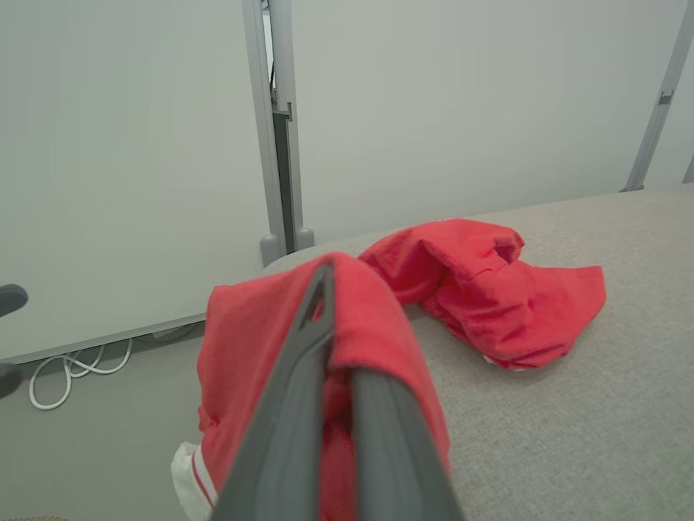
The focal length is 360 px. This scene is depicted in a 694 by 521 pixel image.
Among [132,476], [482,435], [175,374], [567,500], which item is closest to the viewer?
[567,500]

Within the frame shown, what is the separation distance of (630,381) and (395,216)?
0.65 metres

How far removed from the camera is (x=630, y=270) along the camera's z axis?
1.217 feet

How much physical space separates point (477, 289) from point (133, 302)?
0.71 meters

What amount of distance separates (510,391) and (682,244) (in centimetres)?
35.8

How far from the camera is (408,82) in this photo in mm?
709

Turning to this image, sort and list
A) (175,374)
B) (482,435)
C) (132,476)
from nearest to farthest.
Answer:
(482,435)
(132,476)
(175,374)

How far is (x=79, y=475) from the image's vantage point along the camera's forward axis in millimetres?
553

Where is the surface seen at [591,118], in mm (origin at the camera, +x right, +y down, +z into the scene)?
(666, -387, 948)

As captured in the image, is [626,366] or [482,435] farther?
[626,366]

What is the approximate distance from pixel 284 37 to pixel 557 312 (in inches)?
23.64

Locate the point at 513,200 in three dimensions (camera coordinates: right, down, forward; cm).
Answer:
(46.0, -16.7, 97.9)

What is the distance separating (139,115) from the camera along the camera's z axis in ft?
1.87

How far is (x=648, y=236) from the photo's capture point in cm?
44.4

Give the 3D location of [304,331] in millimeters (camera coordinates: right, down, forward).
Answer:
(-9, 15, 75)

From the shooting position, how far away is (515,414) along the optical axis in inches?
9.20

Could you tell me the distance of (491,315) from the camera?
0.24 meters

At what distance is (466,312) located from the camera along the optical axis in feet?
0.82

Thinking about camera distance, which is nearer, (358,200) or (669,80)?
(358,200)

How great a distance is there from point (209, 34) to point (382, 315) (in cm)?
64.9

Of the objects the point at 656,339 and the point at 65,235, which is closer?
the point at 656,339

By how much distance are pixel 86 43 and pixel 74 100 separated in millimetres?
88

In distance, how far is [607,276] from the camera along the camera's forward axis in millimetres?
361
